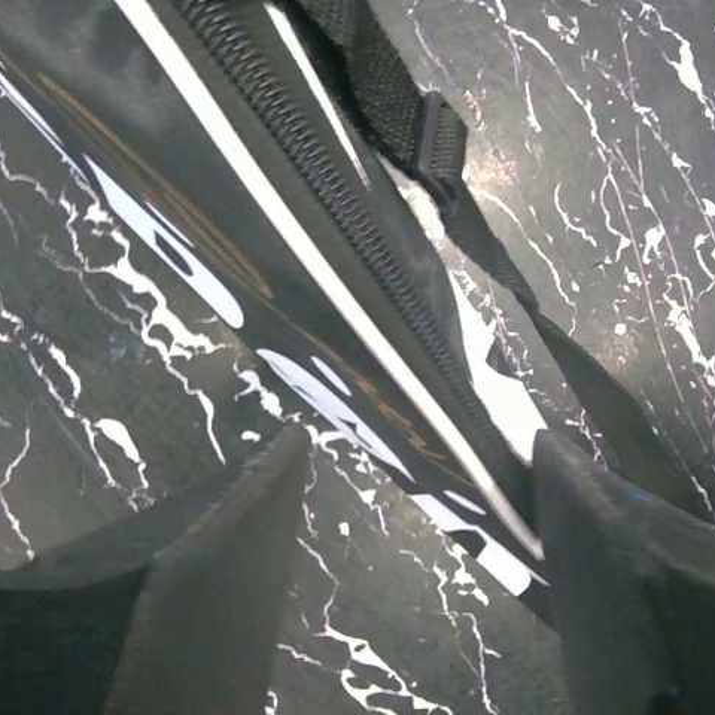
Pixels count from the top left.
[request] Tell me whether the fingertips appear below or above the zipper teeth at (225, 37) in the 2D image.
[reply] below
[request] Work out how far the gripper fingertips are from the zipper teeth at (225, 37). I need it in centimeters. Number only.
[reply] 9.4
